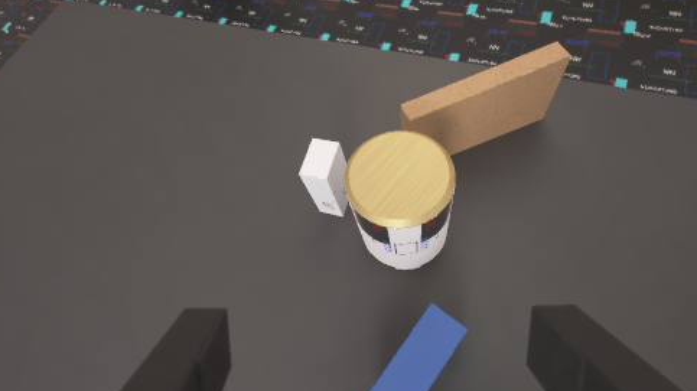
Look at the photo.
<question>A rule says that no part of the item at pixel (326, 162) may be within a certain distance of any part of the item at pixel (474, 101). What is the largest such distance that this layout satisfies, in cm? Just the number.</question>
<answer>5.7</answer>
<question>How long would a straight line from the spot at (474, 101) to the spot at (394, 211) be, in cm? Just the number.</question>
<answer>13.0</answer>
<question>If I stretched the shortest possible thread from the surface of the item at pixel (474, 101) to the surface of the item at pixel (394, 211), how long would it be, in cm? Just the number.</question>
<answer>2.4</answer>
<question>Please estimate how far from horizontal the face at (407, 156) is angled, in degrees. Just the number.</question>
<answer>0</answer>
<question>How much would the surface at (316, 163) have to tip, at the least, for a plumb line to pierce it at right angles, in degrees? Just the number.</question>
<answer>0</answer>
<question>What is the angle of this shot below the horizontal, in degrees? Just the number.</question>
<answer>63</answer>
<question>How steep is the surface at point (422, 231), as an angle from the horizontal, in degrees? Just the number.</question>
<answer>90</answer>
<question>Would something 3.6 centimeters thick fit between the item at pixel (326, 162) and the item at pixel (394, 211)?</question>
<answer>no</answer>
